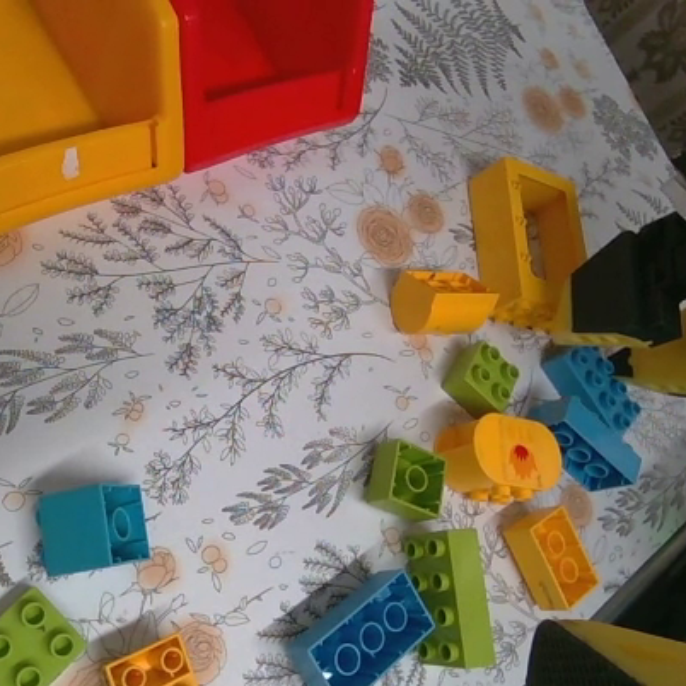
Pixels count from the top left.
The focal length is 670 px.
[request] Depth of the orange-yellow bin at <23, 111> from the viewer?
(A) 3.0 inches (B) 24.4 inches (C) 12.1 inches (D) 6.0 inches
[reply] C
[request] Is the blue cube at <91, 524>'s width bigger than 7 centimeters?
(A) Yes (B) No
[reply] B
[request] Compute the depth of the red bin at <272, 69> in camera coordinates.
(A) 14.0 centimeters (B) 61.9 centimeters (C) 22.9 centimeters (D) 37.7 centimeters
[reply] D
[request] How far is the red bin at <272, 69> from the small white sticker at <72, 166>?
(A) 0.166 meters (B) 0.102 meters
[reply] A
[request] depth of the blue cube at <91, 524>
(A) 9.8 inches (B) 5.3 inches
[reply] A
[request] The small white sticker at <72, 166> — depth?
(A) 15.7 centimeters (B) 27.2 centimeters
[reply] B
